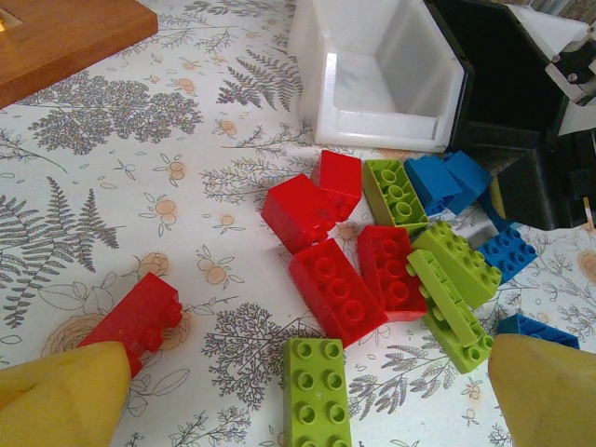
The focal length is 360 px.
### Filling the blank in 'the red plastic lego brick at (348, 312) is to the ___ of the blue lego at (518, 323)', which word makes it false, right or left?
right

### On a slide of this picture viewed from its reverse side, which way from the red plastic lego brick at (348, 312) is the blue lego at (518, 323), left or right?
left

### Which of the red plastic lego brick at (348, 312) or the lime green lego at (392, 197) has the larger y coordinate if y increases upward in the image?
the lime green lego

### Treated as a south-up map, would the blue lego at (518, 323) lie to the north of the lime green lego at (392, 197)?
yes

